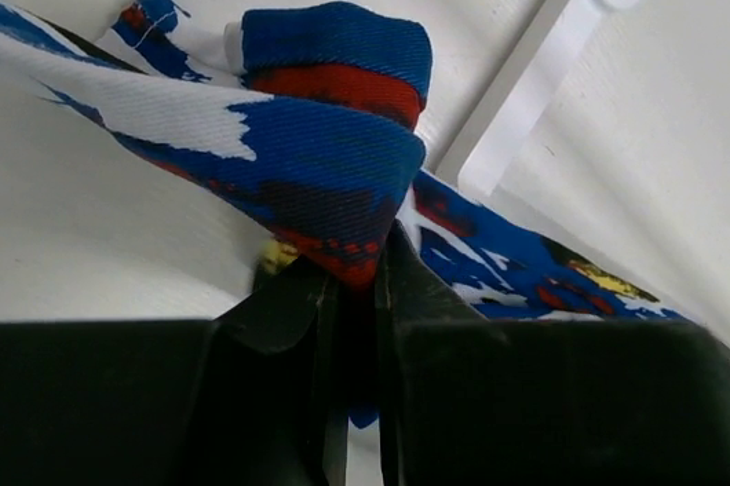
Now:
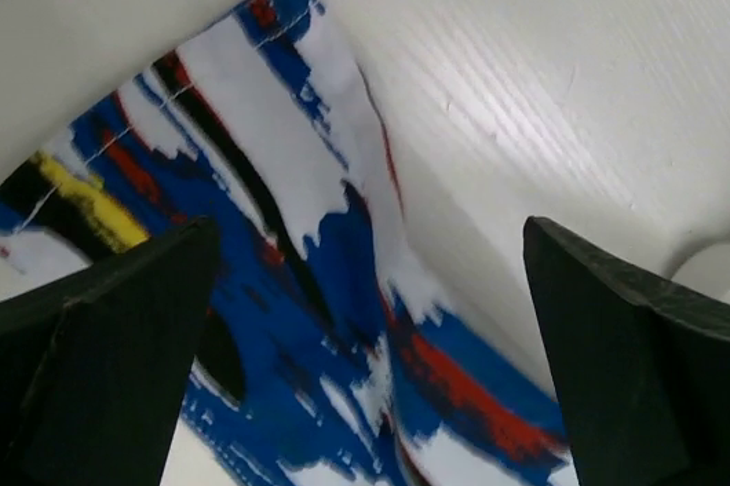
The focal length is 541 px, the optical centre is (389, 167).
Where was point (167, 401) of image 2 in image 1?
on the gripper
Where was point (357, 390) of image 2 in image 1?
hidden
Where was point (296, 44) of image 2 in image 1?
out of view
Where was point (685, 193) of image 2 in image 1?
out of view
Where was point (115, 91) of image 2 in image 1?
out of view
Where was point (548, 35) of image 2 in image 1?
out of view
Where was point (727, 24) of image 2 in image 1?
out of view
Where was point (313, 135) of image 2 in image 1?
out of view
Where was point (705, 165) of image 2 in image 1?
out of view
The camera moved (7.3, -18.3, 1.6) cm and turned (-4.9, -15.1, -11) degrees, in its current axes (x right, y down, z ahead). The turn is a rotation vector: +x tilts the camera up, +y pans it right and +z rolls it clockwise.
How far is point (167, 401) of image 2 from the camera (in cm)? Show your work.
Match in image 1: it moves with the camera, so can't triangulate
Depth ~ 11.5 cm
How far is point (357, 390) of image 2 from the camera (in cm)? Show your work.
Match in image 1: hidden, so can't triangulate
Depth ~ 23.7 cm
